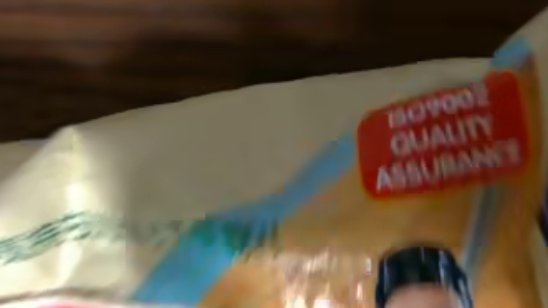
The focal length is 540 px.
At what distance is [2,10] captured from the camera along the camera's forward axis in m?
0.15

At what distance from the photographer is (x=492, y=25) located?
0.380 ft

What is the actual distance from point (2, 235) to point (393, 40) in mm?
95

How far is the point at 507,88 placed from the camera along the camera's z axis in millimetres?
84

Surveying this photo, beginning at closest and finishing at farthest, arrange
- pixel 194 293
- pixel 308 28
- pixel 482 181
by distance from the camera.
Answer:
pixel 482 181
pixel 194 293
pixel 308 28

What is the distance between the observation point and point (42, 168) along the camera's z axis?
115 millimetres

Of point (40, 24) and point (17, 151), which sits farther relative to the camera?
point (40, 24)

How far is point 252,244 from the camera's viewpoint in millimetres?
96

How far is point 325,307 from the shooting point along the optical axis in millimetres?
95

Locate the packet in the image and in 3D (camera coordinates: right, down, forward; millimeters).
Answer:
(224, 257), at (-9, 19, 99)

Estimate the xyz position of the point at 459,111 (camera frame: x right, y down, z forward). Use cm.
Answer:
(3.1, -0.7, 8.6)

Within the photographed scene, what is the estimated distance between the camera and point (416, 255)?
0.291ft

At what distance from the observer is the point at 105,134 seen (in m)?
0.11

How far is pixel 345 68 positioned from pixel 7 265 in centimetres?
8.7

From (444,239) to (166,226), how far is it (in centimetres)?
5.2

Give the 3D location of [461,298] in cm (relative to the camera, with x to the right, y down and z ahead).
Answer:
(3.3, 2.5, 9.0)

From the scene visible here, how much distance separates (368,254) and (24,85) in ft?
0.35

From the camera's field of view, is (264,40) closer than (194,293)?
No
